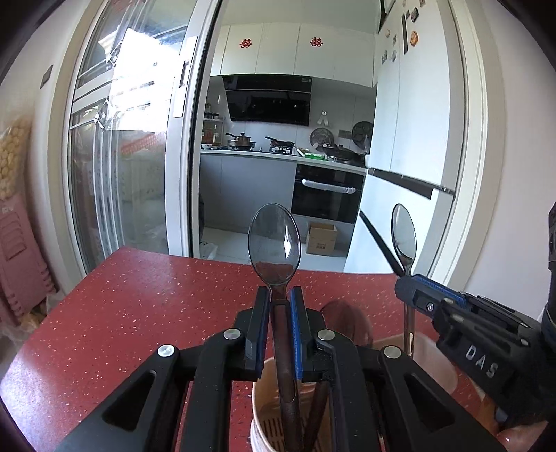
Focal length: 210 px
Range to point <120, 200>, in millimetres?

It's 544 mm away.

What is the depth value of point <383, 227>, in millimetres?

About 847 mm.

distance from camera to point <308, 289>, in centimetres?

That's 43.3 cm.

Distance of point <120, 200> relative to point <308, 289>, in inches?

Estimated: 24.7 in.

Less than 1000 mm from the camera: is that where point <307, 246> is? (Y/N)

N

